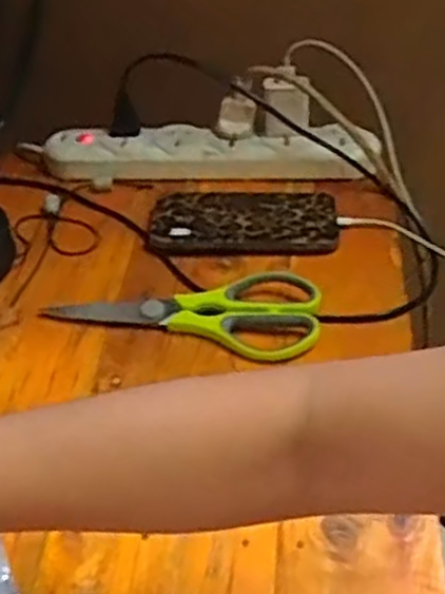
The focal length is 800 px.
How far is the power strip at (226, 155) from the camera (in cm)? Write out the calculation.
Edge pixels: (42, 155), (362, 151)
Actual span parallel to the image plane ≈ 28.9 cm
Apparent span = √((362 - 42)² + (155 - 151)²) = 320 px
Distance = focal length × actual span / apparent span = 800 × 28.9 / 320 = 72.2 cm
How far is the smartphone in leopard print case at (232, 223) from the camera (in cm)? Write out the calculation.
Edge pixels: (147, 223), (338, 224)
Actual span parallel to the image plane ≈ 15.8 cm
Apparent span = √((338 - 147)² + (224 - 223)²) = 191 px
Distance = focal length × actual span / apparent span = 800 × 15.8 / 191 = 66.2 cm
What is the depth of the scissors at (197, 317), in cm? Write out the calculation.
Edge pixels: (44, 317), (319, 317)
Actual span parallel to the image plane ≈ 20.0 cm
Apparent span = 319 - 44 = 275 px
Distance = focal length × actual span / apparent span = 800 × 20.0 / 275 = 58.2 cm
